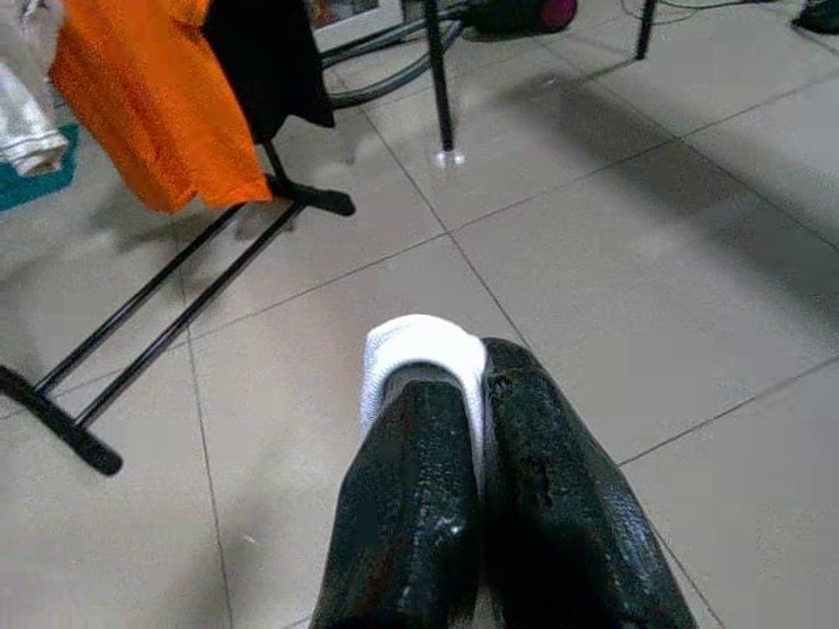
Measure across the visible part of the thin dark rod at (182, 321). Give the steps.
True size: about 59.3 cm
Edges: (78, 425), (301, 203)
Size in pixels = sqrt((301 - 78)^2 + (425 - 203)^2) = 315 px
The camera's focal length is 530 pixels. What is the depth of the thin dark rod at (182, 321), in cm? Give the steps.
Depth = focal length * true size / size in pixels = 530 * 59.3 / 315 = 99.8 cm
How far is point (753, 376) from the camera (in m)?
0.81
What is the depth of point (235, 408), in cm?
88.4
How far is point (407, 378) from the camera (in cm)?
7.8
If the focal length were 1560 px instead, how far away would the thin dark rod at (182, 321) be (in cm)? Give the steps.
Depth = focal length * true size / size in pixels = 1560 * 59.3 / 315 = 293.7 cm
